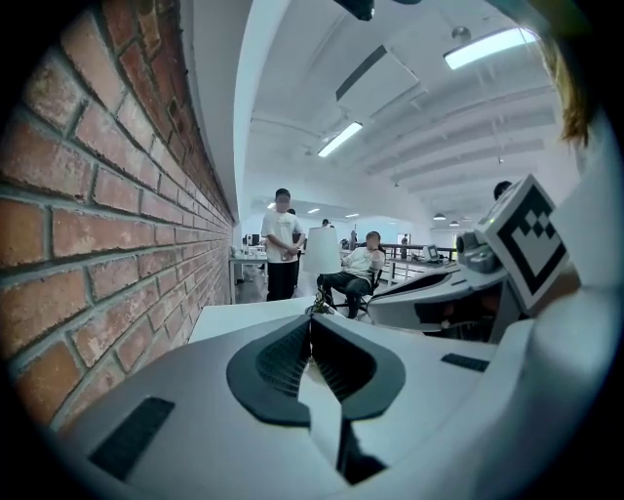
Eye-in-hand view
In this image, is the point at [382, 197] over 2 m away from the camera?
yep
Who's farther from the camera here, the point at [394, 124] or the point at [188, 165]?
point at [394, 124]
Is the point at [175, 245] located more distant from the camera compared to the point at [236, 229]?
nope
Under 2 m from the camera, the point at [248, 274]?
nope
